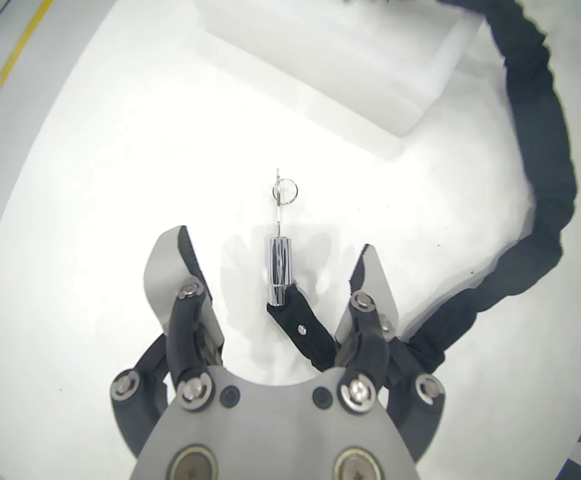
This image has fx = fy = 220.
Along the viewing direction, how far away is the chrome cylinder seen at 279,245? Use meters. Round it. 0.16 m
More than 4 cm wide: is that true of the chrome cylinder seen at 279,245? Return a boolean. False
